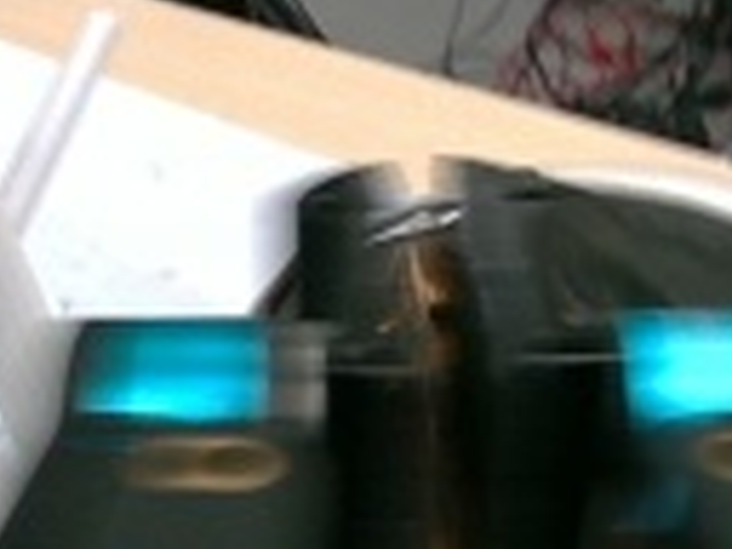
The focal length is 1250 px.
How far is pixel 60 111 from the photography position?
25.6 cm

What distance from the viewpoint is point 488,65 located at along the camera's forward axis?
68.20 inches

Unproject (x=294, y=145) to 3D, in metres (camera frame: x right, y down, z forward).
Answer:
(-0.024, -0.041, 0.405)

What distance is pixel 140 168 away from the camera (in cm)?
41.1

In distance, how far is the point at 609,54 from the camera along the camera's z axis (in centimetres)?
167.5

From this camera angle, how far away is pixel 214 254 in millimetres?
365

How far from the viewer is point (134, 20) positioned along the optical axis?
51.6 cm

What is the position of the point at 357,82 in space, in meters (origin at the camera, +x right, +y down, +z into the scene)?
(-0.004, -0.068, 0.448)

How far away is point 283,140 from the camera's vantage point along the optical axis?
42.1 cm

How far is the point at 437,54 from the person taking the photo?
5.831 ft

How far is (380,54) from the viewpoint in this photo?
5.924ft

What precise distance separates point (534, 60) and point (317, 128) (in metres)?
1.328

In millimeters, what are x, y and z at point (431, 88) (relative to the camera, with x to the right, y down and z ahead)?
(22, -64, 439)
